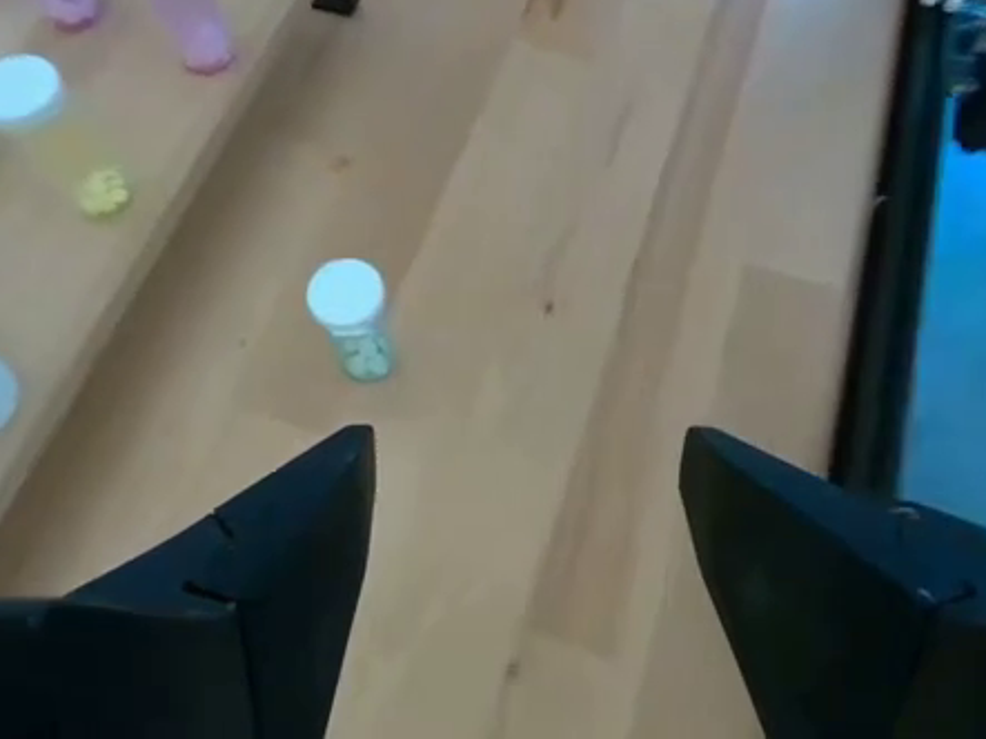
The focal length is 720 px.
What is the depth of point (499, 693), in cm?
25.6
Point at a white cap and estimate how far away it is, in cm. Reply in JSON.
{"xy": [21, 83], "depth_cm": 23.0}
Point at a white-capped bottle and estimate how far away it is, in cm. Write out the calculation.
Pixel: (343, 292)
Endpoints: (321, 324), (383, 316)
Size in the image = sqrt((383 - 321)**2 + (324 - 316)**2) = 63 px
Actual size ~ 2.1 cm
Distance from the camera = focal length * actual size / size in the image = 720 * 2.1 / 63 = 24.0 cm
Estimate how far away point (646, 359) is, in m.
0.307
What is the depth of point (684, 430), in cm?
29.5
